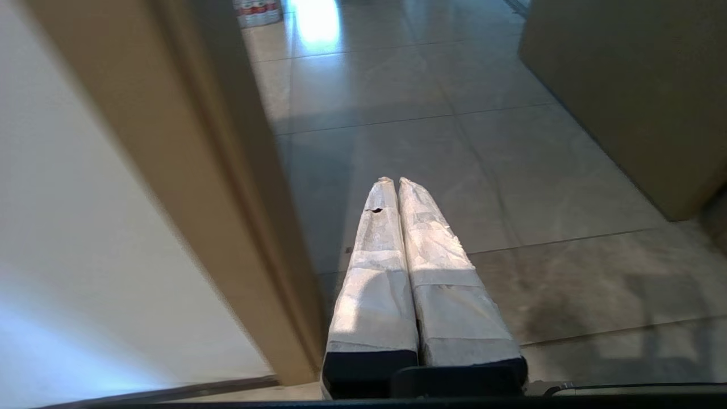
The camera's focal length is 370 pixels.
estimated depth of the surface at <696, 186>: 87.6 cm
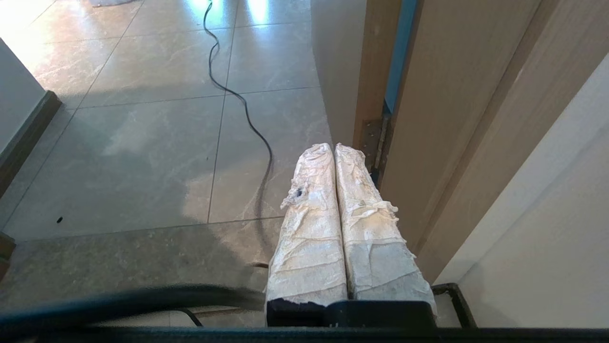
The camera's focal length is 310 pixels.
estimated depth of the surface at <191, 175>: 99.5 cm
